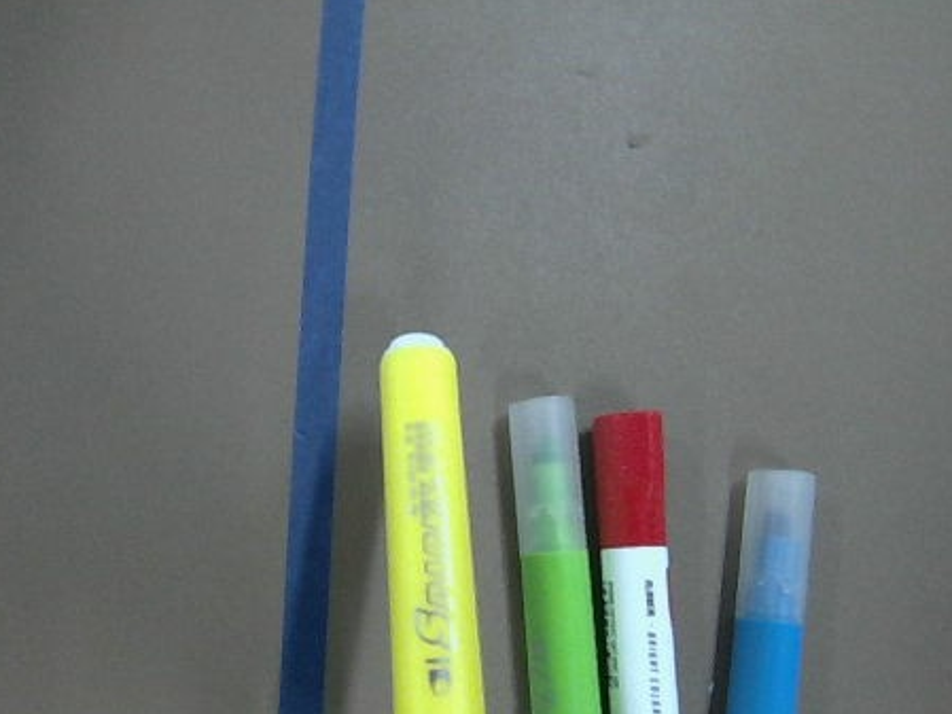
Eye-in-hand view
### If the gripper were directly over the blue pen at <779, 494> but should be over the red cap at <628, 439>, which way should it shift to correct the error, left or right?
left

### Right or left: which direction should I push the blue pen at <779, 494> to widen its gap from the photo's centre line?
right

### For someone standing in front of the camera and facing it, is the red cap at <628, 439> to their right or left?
left

